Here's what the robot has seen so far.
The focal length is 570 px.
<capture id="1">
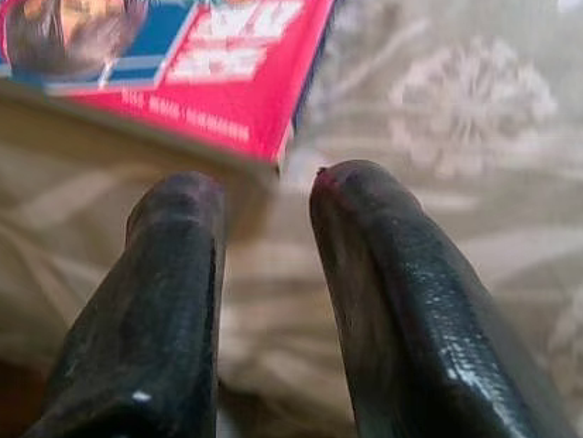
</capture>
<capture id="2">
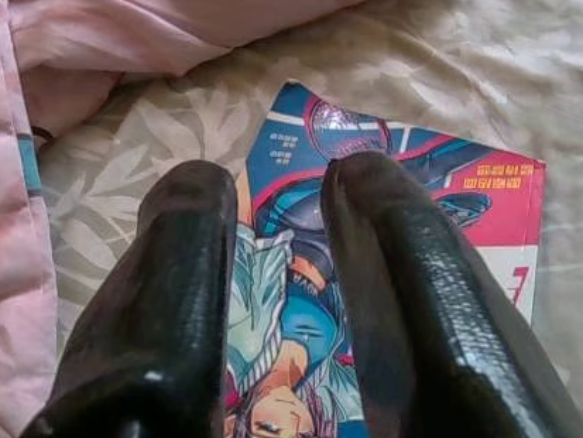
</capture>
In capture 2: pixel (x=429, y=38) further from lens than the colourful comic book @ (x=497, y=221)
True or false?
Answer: true
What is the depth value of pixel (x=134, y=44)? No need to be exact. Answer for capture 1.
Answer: The distance from the camera to pixel (x=134, y=44) is 21 centimeters.
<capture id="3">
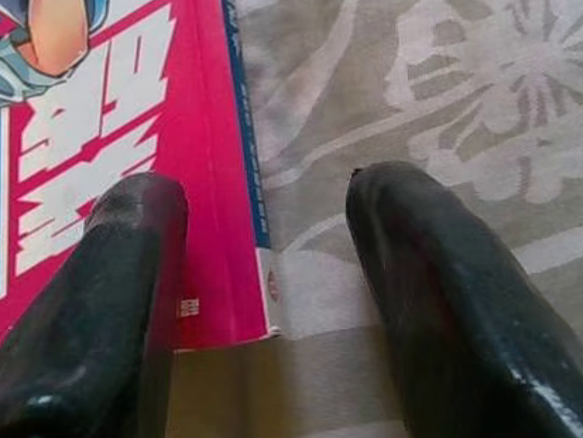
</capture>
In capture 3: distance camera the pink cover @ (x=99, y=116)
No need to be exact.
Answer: The z-distance from the camera to the pink cover @ (x=99, y=116) is 11 centimeters.
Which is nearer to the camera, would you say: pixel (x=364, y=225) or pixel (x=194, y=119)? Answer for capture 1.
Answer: For pixel (x=364, y=225) versus pixel (x=194, y=119), closer to the camera is pixel (x=364, y=225).
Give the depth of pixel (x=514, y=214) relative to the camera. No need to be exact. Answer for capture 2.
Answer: The estimated depth of pixel (x=514, y=214) from the camera is 29 centimeters.
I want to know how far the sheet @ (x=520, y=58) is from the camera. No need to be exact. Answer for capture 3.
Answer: The sheet @ (x=520, y=58) has a depth from the camera of 11 centimeters.
